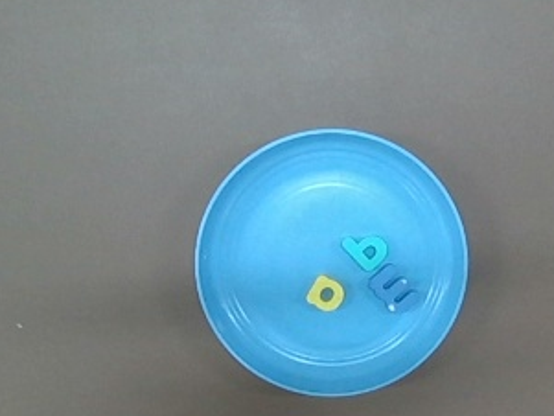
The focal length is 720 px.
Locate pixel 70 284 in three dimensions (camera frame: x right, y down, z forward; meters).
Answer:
(-0.153, 0.058, 0.550)

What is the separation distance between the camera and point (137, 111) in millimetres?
535

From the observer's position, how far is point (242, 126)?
534mm

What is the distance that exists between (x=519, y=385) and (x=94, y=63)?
0.403 meters

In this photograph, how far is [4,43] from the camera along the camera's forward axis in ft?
1.752

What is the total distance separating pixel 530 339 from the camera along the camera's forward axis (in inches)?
21.29

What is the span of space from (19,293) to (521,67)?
0.410 m

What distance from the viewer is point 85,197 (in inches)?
21.38

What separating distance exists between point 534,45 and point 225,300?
0.295 m

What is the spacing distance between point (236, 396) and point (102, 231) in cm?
16.2

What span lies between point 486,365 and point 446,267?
9.1 centimetres

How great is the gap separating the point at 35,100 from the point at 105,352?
0.191m

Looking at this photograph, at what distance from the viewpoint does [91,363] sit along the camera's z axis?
555mm

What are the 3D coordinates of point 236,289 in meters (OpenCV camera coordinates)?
(-0.029, 0.062, 0.536)

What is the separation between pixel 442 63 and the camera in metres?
0.524

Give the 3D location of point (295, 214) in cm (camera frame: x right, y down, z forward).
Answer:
(1.4, 0.6, 53.4)

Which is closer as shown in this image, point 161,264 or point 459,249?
point 459,249

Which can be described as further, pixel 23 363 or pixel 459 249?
pixel 23 363

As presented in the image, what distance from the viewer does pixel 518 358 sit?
0.543 metres

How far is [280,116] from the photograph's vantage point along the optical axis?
0.532 m
